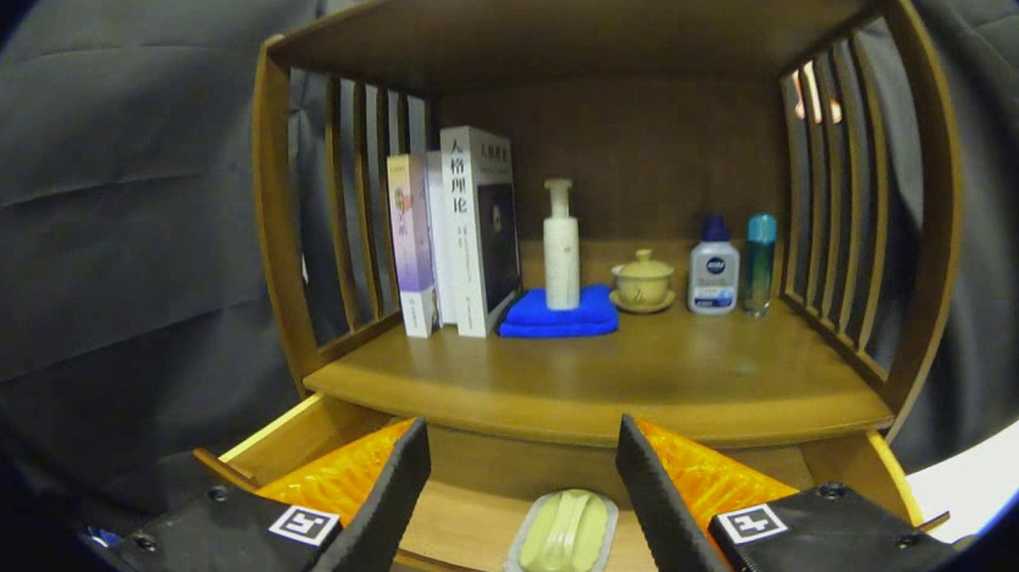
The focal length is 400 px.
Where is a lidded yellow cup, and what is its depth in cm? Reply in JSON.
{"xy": [643, 281], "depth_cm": 47.9}
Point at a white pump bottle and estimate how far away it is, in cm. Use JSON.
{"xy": [561, 245], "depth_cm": 48.8}
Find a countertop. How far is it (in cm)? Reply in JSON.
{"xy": [594, 378], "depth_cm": 33.8}
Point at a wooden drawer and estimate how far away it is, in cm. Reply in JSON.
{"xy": [472, 526], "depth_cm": 26.7}
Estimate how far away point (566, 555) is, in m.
0.209
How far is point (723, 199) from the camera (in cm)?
51.8
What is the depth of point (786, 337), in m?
0.370
